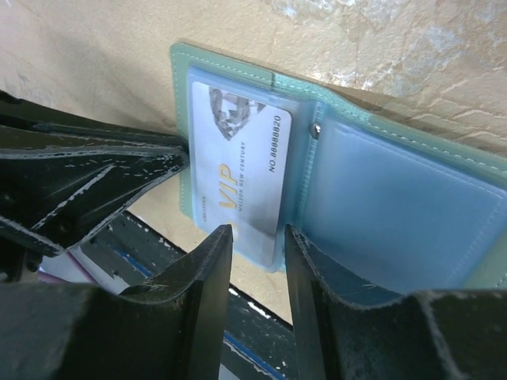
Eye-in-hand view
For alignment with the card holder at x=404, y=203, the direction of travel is right.
